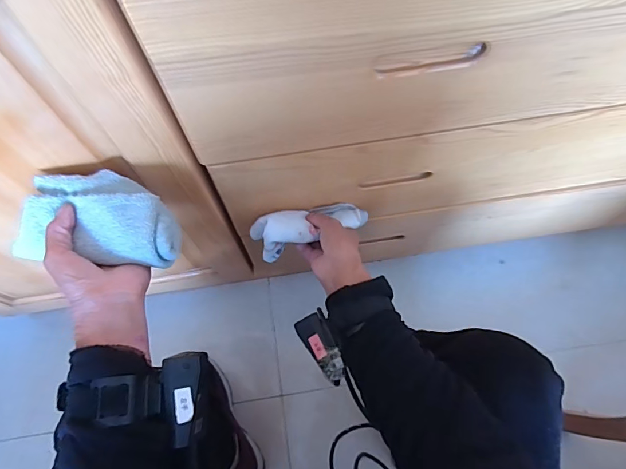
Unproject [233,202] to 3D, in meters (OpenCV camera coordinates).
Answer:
(-0.098, -0.041, 0.519)

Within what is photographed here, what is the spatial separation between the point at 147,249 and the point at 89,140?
0.381 feet

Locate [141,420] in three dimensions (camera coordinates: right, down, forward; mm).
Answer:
(-131, 142, 321)

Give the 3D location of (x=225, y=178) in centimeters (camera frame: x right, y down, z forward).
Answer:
(-9.7, -6.3, 46.5)

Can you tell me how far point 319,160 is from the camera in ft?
1.531

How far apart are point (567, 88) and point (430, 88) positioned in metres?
0.143

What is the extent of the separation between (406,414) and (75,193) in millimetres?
355

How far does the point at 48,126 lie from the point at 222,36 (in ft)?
0.601

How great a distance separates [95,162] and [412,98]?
0.310 metres

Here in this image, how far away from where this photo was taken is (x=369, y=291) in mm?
433

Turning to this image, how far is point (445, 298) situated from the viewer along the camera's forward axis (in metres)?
0.872

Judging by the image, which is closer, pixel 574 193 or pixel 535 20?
pixel 535 20

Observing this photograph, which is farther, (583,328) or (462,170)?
(583,328)

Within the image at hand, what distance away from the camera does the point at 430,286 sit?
87.9 cm

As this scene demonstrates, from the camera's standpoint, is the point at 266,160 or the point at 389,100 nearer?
the point at 389,100

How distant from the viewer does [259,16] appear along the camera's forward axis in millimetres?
279

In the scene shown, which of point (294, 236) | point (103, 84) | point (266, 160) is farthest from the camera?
point (294, 236)

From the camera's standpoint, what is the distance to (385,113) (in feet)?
1.314

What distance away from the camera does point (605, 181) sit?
624 mm

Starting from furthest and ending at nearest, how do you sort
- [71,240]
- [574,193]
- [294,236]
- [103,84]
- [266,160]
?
[574,193] > [294,236] > [266,160] > [71,240] > [103,84]

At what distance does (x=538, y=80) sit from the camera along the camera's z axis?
15.31 inches

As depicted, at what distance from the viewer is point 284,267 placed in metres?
0.807

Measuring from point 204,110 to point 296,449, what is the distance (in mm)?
639
